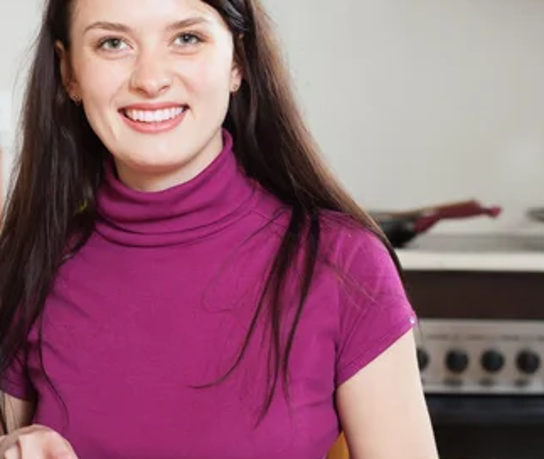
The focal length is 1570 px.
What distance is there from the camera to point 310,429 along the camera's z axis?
1.67 meters

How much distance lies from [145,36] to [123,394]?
0.38 m

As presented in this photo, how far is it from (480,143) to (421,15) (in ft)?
1.09

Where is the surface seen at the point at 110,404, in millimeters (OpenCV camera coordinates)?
(-172, 186, 1655)

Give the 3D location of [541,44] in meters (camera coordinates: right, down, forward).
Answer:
(0.63, -0.43, 3.74)

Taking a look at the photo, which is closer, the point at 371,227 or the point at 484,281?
the point at 371,227

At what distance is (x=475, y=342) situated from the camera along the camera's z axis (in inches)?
126

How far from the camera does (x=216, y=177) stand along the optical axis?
1.76 meters

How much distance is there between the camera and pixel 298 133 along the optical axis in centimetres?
182

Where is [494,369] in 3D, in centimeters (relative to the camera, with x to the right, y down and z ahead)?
(45, 28, 319)

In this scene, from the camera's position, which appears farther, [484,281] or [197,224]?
[484,281]

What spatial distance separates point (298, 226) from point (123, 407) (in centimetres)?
28

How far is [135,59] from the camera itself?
1.66 meters

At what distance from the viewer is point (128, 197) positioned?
1.77 meters

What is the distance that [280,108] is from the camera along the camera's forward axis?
1804 millimetres

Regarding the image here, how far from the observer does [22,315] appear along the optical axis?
1.74m

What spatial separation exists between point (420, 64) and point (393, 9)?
14cm

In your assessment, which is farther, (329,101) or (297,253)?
(329,101)

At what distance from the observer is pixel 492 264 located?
125 inches

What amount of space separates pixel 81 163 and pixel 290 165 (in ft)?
0.81

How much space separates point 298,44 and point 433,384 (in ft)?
3.16
